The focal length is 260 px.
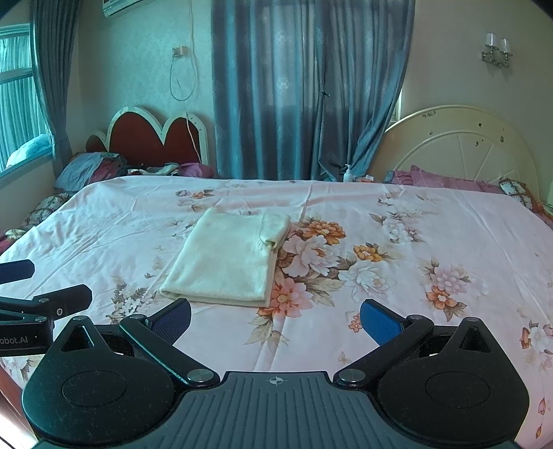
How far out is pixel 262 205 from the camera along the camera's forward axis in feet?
2.25

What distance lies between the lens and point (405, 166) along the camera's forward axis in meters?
1.68

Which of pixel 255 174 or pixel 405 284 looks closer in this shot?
pixel 405 284

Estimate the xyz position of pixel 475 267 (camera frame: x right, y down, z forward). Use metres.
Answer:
(0.419, 0.060, 0.425)

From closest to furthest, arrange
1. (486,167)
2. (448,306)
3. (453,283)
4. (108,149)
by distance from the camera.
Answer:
(448,306)
(453,283)
(486,167)
(108,149)

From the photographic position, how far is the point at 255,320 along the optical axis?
362mm

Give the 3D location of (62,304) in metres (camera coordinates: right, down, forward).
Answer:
(-0.142, 0.043, 0.122)

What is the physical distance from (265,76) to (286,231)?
1.50m

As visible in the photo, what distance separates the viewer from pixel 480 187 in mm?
1500

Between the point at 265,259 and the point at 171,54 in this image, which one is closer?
the point at 265,259

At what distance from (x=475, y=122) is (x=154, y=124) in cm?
255.2

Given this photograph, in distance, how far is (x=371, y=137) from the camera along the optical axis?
1.59m

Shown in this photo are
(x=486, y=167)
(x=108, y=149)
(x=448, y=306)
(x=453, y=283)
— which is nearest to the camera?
(x=448, y=306)

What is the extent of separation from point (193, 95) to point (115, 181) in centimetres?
124.8

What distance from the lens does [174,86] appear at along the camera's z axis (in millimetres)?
1674

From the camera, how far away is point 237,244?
47.3 centimetres

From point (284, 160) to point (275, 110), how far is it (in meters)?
0.38

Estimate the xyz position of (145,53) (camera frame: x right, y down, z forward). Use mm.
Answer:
(-1104, -1566, 1529)

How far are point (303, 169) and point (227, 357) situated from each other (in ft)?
5.40

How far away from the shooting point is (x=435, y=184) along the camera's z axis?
1532 millimetres

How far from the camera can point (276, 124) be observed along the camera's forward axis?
1.71 m

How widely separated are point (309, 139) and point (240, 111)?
52.8cm

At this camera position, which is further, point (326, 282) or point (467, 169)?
point (467, 169)
